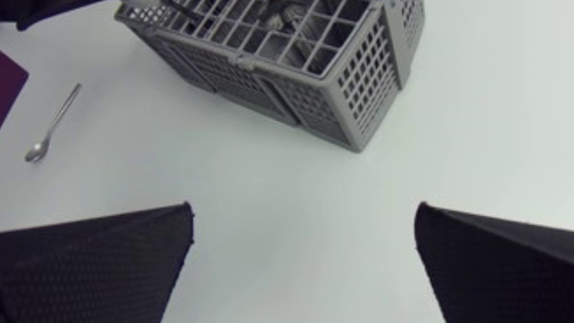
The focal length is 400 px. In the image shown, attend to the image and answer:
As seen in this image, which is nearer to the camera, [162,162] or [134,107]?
[162,162]

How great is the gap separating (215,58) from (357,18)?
0.108m

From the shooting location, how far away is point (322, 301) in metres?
0.287

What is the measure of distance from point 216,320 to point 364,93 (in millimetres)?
215

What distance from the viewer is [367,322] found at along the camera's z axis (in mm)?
270

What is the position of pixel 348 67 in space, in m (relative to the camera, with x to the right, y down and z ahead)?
(0.036, -0.054, 0.225)

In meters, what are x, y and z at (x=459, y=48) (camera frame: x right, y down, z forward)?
(0.149, -0.096, 0.313)

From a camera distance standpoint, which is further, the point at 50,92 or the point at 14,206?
the point at 50,92

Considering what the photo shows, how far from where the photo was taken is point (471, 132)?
0.287 m

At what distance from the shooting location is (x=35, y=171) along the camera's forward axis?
46.3 cm

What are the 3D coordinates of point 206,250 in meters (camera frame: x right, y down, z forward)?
(-0.070, 0.077, 0.335)

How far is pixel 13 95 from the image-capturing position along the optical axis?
1.818ft

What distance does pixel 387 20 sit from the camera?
0.754 feet

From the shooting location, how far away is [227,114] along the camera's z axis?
37.5cm

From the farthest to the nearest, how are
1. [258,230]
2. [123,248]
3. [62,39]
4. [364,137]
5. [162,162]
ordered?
[62,39], [162,162], [258,230], [364,137], [123,248]

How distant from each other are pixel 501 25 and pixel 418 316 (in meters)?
0.255

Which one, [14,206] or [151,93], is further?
[14,206]

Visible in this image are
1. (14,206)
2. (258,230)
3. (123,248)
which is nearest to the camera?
(123,248)

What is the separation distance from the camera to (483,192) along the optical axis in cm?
26.9

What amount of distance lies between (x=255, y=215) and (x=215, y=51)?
0.144 meters

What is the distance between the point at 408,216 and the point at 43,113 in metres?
0.504

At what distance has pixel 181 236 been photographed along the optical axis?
10.2cm

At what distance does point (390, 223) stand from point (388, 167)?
1.75 inches
